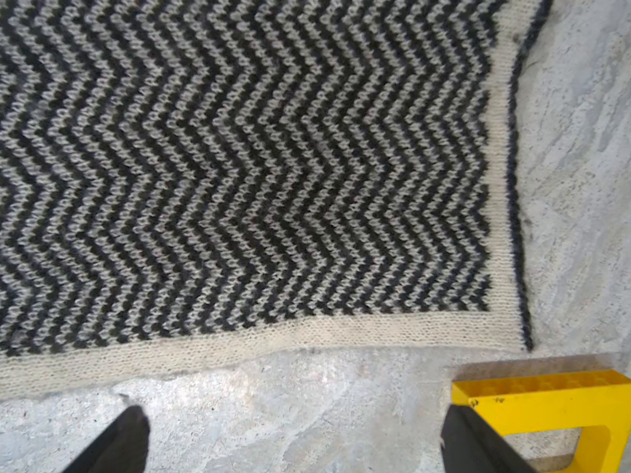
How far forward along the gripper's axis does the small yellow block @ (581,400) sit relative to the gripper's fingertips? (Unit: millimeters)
Around 68 millimeters.
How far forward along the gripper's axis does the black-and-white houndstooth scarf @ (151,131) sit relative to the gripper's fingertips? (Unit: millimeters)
Around 100 millimeters.
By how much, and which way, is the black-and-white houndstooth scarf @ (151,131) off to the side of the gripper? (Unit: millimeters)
67 millimeters to the left.
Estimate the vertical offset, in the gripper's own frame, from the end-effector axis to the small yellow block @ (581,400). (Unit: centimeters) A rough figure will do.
8 centimeters down.
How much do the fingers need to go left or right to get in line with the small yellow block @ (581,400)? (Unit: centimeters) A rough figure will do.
15 centimeters to the right.
